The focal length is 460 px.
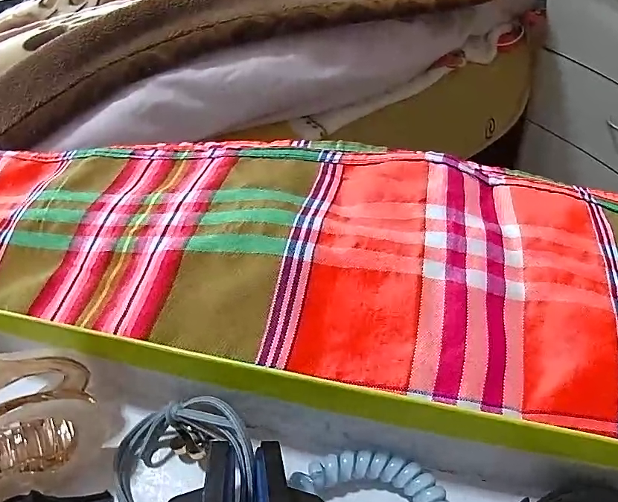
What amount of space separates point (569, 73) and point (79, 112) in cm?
68.6

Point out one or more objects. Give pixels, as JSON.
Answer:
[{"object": "grey-blue cord tie", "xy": [170, 438]}]

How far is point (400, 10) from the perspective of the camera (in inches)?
17.84

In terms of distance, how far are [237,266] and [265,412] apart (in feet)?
0.219

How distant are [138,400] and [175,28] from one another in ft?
1.335

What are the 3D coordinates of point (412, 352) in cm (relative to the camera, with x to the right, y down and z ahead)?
(3.5, 3.2, 14.7)

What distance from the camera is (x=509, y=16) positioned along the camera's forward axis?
64.1 cm

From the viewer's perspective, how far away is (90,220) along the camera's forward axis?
0.206m

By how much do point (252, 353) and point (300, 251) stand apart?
0.045 meters

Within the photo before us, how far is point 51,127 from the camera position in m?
0.370

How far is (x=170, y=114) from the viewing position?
1.313 feet

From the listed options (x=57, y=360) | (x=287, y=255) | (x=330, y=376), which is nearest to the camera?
(x=57, y=360)

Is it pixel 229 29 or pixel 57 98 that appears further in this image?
pixel 229 29

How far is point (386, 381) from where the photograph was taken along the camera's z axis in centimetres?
14.2

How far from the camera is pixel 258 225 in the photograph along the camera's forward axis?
18.6cm

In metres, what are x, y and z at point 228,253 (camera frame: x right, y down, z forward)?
(-0.032, 0.001, 0.179)

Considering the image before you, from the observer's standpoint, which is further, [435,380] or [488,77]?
[488,77]

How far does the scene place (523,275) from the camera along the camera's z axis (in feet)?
0.547
